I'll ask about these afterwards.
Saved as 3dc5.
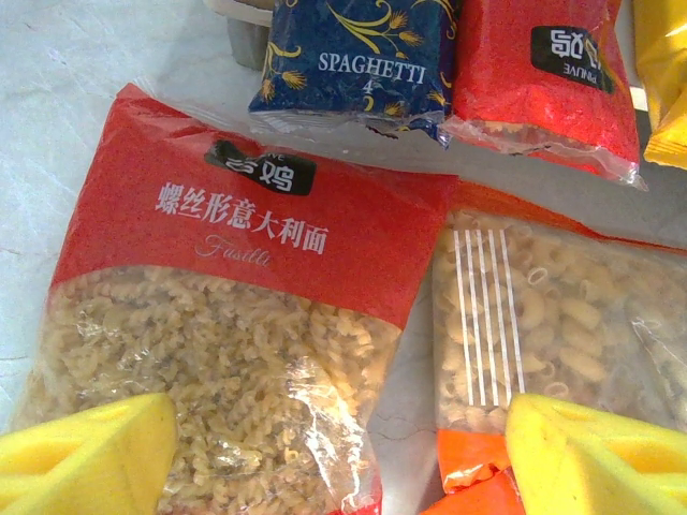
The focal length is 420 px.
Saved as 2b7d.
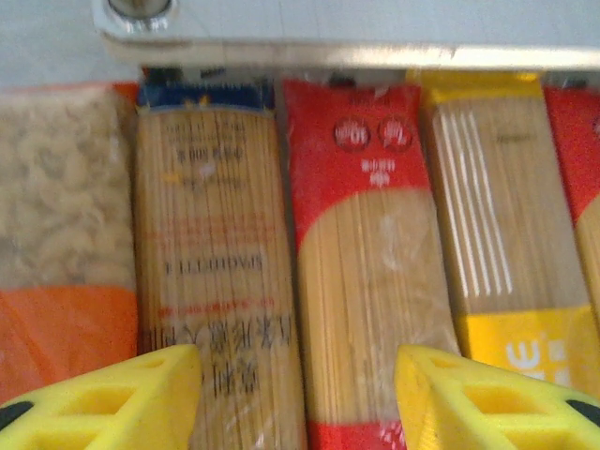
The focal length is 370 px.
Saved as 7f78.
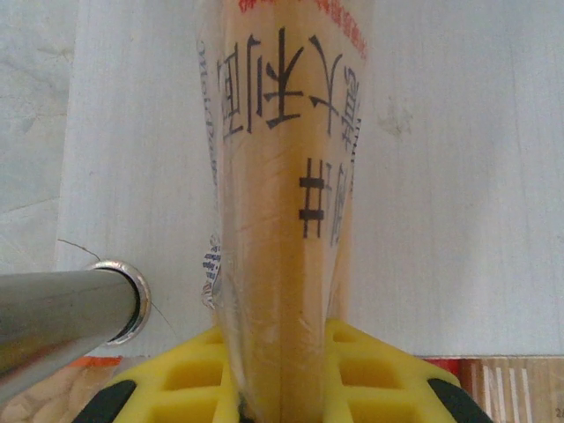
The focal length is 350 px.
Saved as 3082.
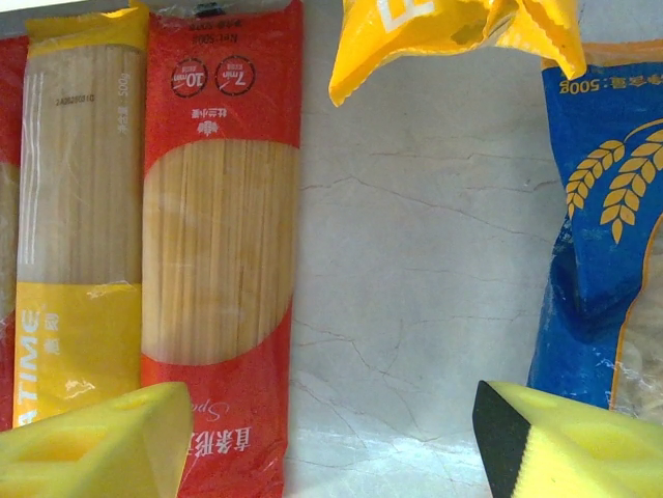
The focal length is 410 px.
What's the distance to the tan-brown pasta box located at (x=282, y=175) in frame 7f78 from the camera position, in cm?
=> 5.5 cm
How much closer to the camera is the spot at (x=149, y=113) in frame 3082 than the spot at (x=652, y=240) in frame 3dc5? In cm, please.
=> 5.9 cm
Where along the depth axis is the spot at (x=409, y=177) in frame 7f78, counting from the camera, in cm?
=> 13.4 cm
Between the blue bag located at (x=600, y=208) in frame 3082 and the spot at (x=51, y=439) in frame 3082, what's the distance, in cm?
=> 18.0 cm
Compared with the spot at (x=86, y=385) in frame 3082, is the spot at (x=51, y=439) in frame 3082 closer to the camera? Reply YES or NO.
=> YES
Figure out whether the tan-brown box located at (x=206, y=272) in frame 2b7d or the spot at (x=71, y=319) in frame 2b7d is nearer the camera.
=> The spot at (x=71, y=319) in frame 2b7d
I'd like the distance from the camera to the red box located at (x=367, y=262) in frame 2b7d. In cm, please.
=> 18.7 cm
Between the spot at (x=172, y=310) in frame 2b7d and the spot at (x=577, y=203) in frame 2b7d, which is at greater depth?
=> The spot at (x=577, y=203) in frame 2b7d
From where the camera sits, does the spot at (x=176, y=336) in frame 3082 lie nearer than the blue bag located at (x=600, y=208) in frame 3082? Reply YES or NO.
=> NO
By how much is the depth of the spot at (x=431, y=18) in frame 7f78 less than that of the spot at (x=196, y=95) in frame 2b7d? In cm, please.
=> 5.4 cm
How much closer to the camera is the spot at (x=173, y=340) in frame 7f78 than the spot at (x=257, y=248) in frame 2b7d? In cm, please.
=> 5.6 cm
